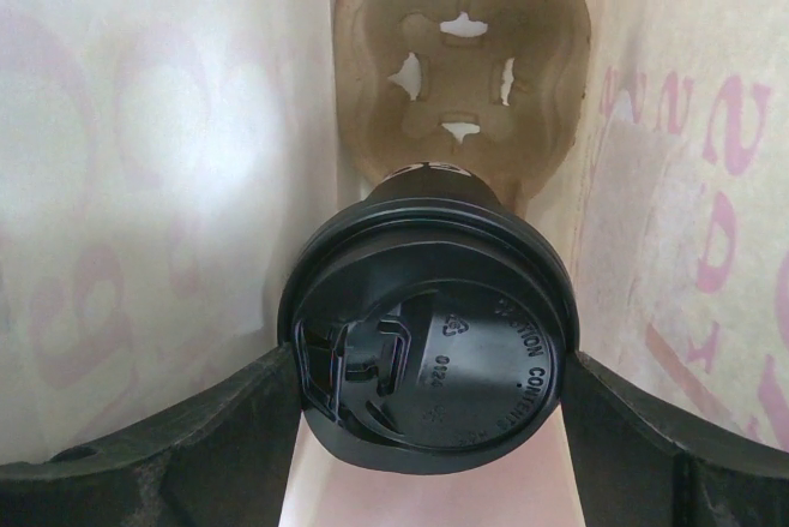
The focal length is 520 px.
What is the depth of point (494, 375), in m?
0.140
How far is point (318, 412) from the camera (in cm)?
14.2
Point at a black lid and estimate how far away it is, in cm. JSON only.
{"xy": [428, 306], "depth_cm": 13.2}
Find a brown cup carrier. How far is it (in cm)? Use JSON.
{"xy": [461, 71], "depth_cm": 20.6}
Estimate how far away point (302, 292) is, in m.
0.136
